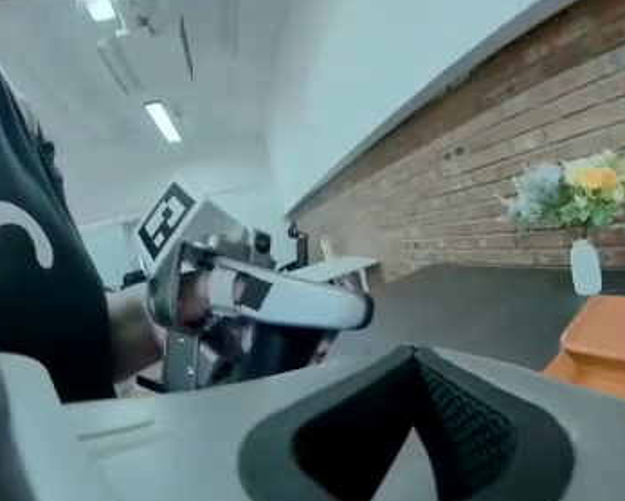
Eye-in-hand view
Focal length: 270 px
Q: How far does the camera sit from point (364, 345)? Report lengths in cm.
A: 64.8 cm, roughly.
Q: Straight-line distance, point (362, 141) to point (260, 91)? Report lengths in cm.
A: Around 281.1 cm, point to point.
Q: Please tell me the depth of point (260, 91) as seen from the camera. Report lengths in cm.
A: Looks like 340.6 cm.
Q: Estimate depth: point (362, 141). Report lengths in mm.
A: Looks like 1266 mm.
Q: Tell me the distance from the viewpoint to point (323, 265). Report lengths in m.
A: Approximately 2.202 m.
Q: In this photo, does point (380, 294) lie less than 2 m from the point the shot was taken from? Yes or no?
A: yes
